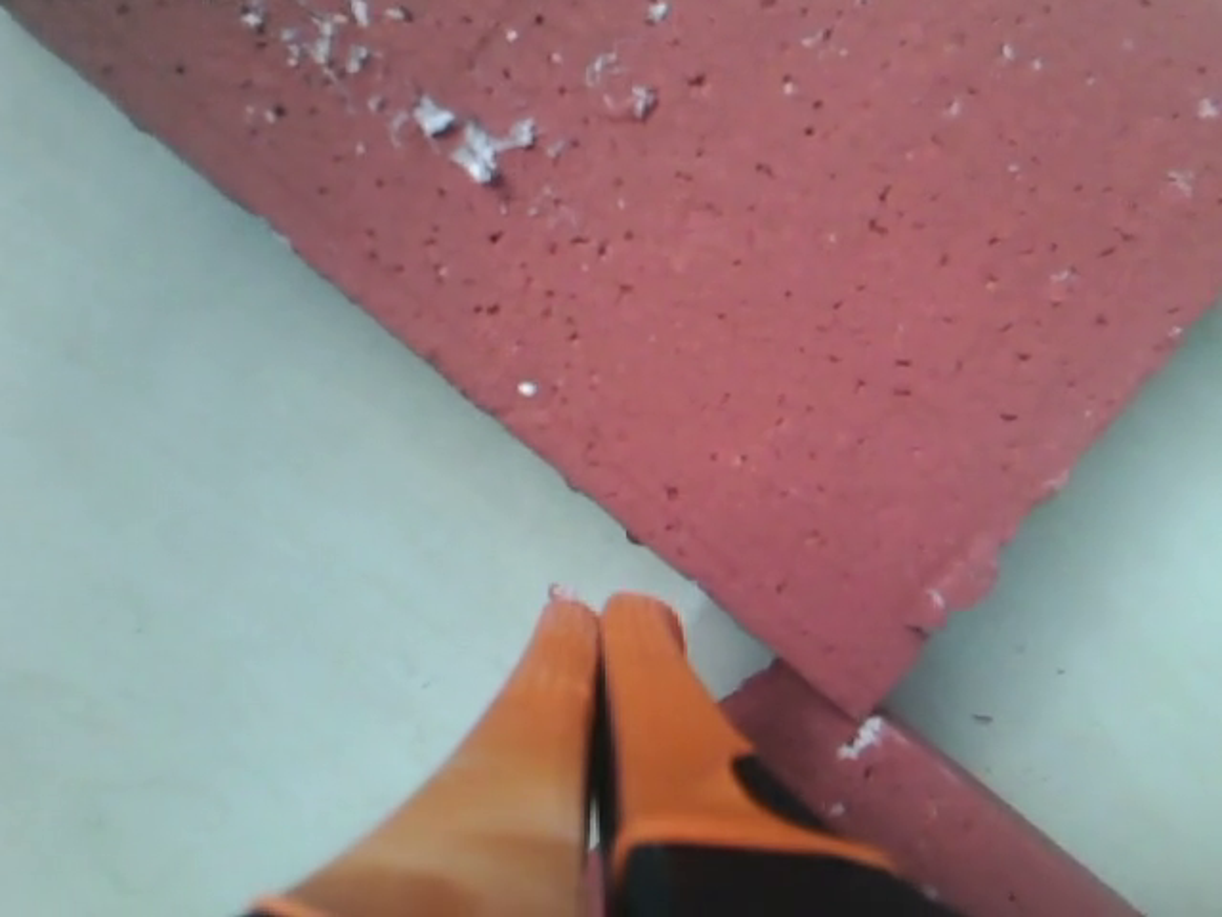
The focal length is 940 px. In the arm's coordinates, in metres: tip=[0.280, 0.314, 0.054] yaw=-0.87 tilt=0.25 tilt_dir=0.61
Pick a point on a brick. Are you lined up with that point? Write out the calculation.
Brick: at (802, 287)
Where the gripper would land: (591, 546)
Error right in the picture ≈ 0.029 m
Error up in the picture ≈ 0.050 m
Picture right, in the arm's axes = (cos(yaw), sin(yaw)) = (cos(-0.87), sin(-0.87)) = (0.645, -0.764)
Picture up, in the arm's axes = (-sin(yaw), cos(yaw)) = (0.764, 0.645)
Move = error right × picture right + error up × picture up = 0.029 × (0.645, -0.764) + 0.050 × (0.764, 0.645) = (0.057, 0.010) m
Goal = tip + move = (0.280, 0.314) + (0.057, 0.010) = (0.337, 0.324) m
Length of the move = √(0.057² + 0.010²) = 0.058 m
Lined up (within 0.02 m)? 0.058 ≥ 0.02, so no
